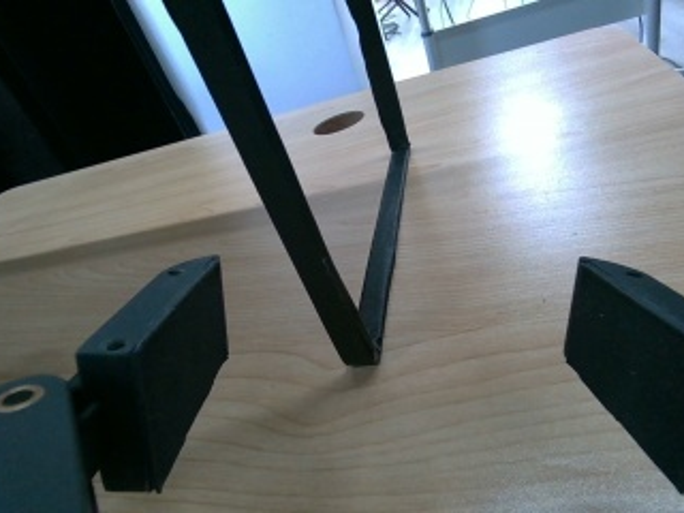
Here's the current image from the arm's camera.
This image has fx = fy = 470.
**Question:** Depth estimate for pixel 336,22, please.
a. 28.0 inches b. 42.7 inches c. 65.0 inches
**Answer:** c. 65.0 inches

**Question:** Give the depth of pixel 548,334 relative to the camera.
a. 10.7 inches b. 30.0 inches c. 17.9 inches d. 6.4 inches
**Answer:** d. 6.4 inches

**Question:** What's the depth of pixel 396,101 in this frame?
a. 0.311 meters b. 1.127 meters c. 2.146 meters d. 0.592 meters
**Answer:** a. 0.311 meters

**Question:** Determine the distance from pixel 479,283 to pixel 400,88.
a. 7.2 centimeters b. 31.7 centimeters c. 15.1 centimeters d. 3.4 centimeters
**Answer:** b. 31.7 centimeters

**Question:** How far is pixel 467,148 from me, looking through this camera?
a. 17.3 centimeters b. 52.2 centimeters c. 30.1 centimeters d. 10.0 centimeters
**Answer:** c. 30.1 centimeters

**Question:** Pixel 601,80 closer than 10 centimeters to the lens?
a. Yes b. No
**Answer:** b. No

